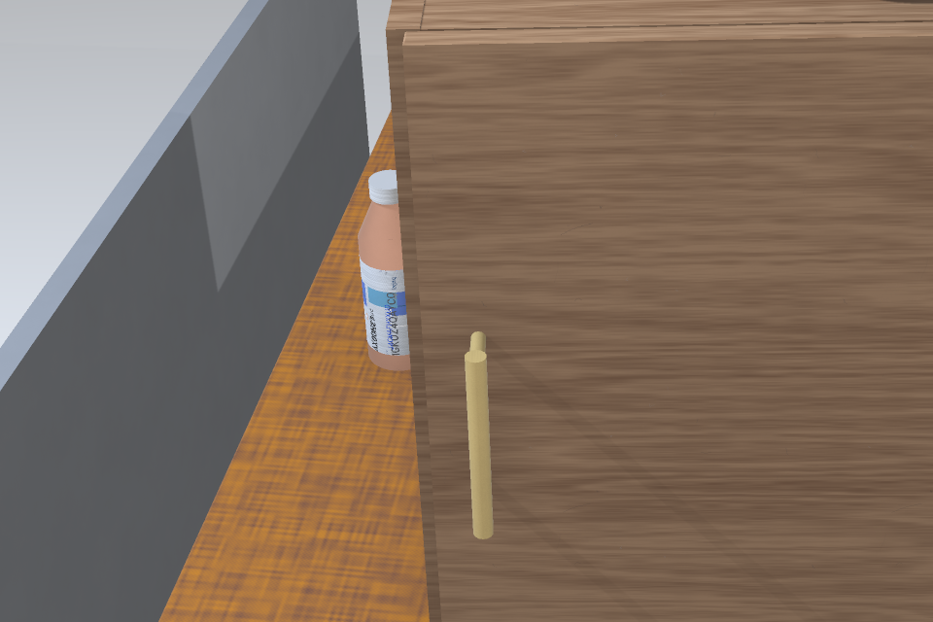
Please tell me the depth of the point at column 408, row 534 as seen from the camera.
Answer:
1050 mm.
Is the separation between the point at column 149, row 90 and the camera under 7000 mm?
Answer:
Yes.
Please tell me the depth of the point at column 136, row 13 as seen from the camera.
Answer:
3754 mm.
the depth at the point at column 31, row 196?
Answer:
3010 mm.
The point at column 749, row 227 vs the point at column 727, row 546: is the first one nearer the camera?
Answer:
Yes.
